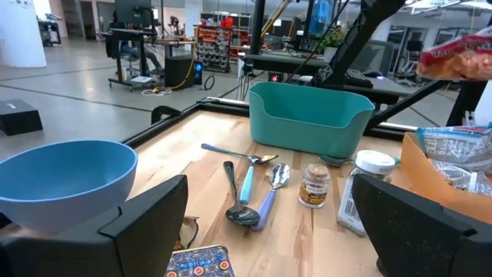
In the gripper's own coordinates, how far up or down is the small spice jar at (313, 191) from its approach axis in centimetres?
Answer: down: 13.6 centimeters
Quick one: is the small spice jar at (313, 191) leftward of the tool tip? True or false?
Answer: false
how far forward along the approach axis is the small spice jar at (313, 191) relative to the finger tips
Use centimetres.
Answer: approximately 22.0 centimeters
